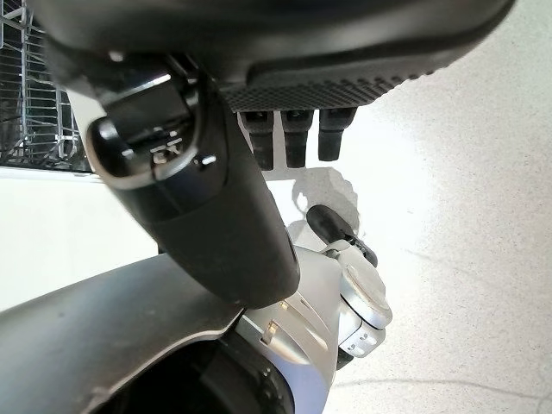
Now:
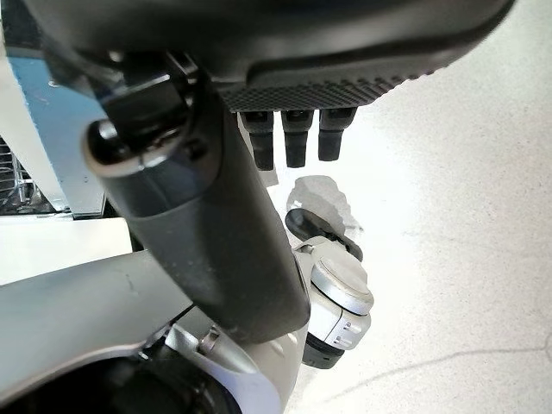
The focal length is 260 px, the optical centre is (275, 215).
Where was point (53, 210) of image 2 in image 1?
[88, 170]
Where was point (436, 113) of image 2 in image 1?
[484, 132]
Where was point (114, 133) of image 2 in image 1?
on the gripper
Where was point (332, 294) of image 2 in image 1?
[355, 305]
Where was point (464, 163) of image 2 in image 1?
[501, 189]
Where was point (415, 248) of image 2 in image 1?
[433, 265]
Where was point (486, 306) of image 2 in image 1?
[492, 333]
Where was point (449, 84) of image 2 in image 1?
[504, 104]
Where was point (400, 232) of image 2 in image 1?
[421, 246]
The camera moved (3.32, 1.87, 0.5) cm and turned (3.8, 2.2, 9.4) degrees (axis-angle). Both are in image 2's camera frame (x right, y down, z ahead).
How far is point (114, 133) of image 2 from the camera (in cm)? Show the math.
Same point in image 1: it moves with the camera, so can't triangulate
Estimated depth ≈ 5.3 cm
